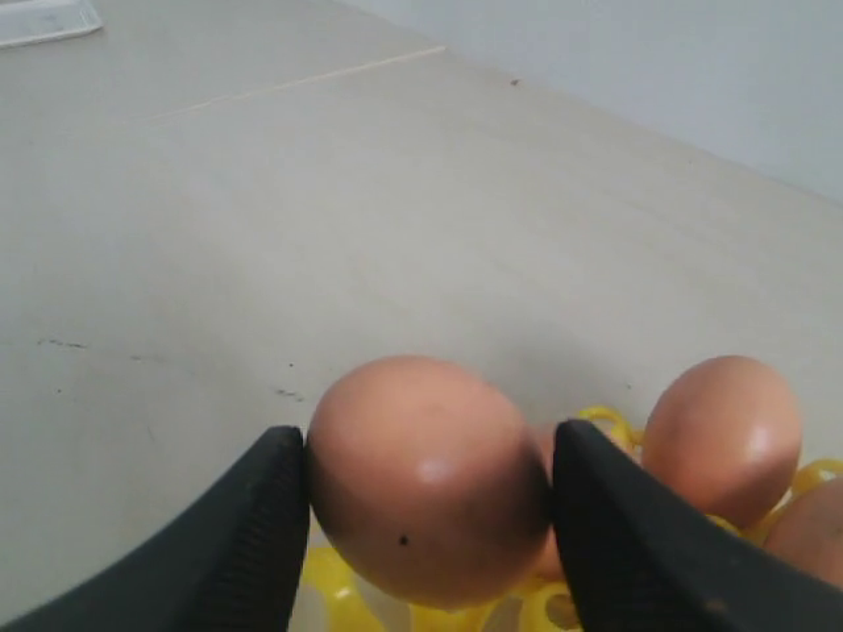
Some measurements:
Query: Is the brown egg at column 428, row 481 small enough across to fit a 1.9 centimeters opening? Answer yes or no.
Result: no
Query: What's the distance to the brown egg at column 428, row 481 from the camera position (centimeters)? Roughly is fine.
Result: 10
